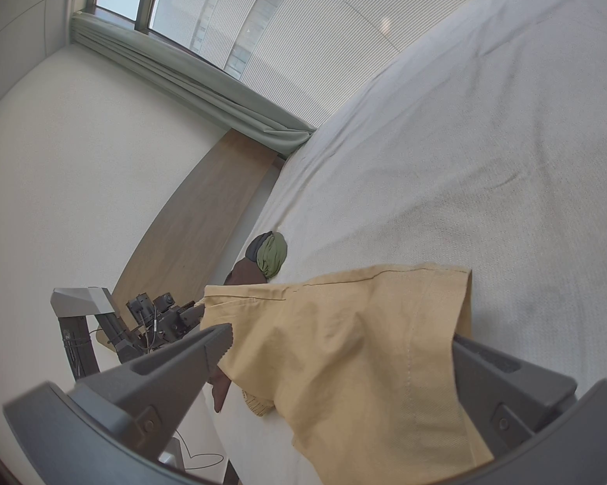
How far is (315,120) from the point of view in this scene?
1.23 m

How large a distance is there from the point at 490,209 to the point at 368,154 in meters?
0.30

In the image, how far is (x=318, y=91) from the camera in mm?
1053

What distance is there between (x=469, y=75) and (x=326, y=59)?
1023 mm

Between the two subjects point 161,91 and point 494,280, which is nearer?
point 494,280

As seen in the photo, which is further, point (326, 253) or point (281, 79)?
point (281, 79)

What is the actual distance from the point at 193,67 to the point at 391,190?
1.42 meters

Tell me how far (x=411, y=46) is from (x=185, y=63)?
127.5cm

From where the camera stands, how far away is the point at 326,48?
81.5 cm

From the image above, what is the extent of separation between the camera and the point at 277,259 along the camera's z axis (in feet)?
1.68

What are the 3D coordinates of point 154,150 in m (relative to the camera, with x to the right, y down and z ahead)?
(-0.925, -0.534, 1.009)

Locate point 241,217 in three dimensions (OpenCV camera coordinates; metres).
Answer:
(-0.364, -0.141, 1.152)

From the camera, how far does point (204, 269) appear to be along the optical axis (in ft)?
3.18

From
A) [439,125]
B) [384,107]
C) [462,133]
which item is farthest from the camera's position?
[384,107]

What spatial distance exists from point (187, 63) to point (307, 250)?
140.2 centimetres

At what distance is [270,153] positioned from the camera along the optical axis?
1369mm

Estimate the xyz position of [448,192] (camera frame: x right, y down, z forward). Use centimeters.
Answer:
(15.5, -5.2, 17.9)

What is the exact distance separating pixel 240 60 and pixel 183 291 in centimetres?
138.5

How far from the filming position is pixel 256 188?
1.25 m

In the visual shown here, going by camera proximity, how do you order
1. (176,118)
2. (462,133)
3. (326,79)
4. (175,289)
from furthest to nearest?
(176,118) → (326,79) → (175,289) → (462,133)

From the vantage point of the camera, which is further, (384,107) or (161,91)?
(161,91)

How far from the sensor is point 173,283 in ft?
2.88

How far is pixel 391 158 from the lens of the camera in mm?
304
